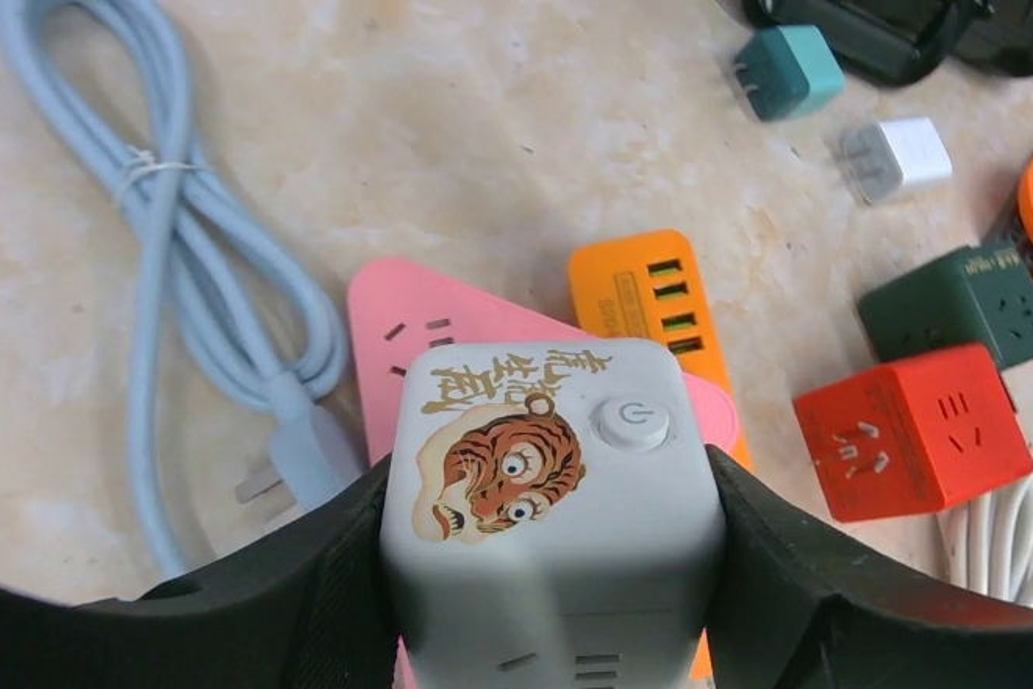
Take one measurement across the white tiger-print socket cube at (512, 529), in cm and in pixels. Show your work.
Actual size ≈ 5.4 cm
Edge pixels: (381, 536), (723, 520)
Apparent size = √((723 - 381)² + (536 - 520)²) = 342 px
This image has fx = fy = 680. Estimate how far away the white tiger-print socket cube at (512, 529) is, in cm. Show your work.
Distance = focal length × actual size / apparent size = 680 × 5.4 / 342 = 10.7 cm
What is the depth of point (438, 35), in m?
0.30
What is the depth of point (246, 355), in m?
0.22
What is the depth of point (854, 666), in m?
0.07
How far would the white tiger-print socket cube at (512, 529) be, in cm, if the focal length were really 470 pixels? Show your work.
Distance = focal length × actual size / apparent size = 470 × 5.4 / 342 = 7.4 cm
